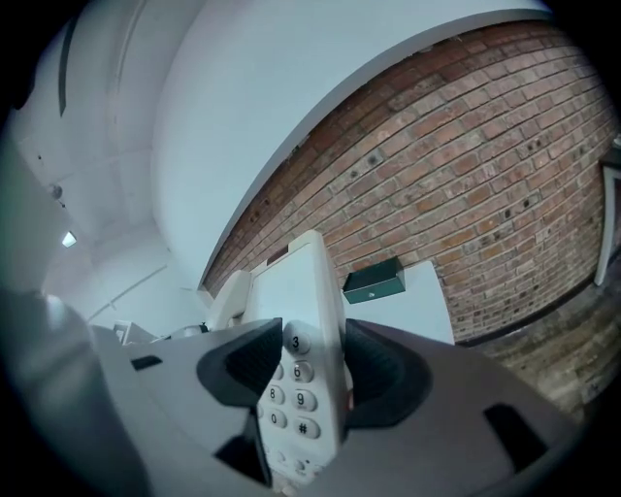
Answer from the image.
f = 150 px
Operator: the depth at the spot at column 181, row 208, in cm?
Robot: About 110.6 centimetres
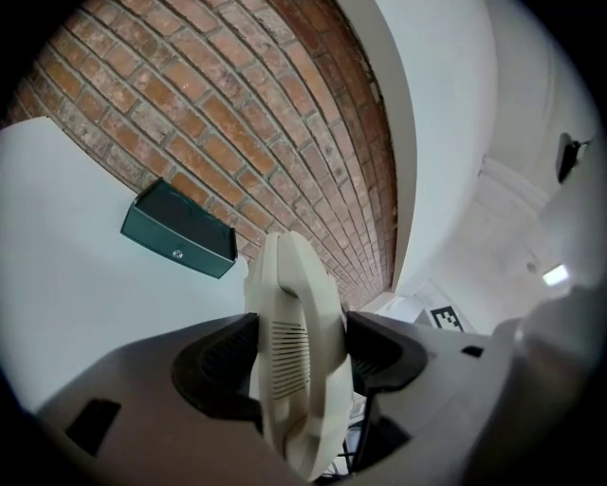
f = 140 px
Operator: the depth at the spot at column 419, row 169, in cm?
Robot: About 39.5 centimetres
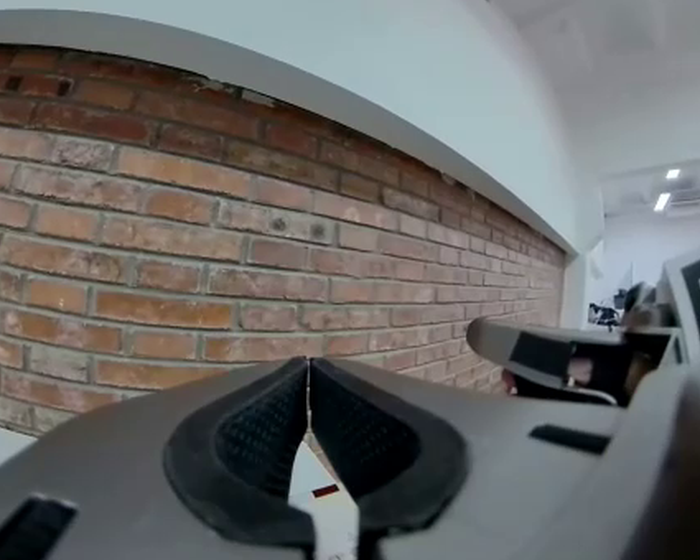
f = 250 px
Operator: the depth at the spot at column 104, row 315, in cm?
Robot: About 28.5 centimetres
